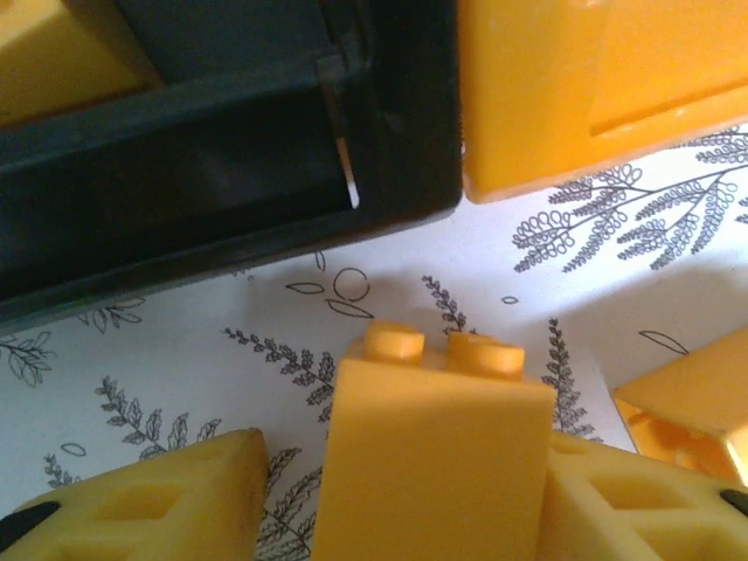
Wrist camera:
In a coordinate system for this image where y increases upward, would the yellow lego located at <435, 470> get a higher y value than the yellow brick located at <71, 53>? no
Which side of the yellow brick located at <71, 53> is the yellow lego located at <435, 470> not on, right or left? left
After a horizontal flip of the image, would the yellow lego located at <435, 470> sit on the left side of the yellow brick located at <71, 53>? yes
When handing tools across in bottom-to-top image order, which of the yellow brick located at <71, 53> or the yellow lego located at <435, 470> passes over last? the yellow brick
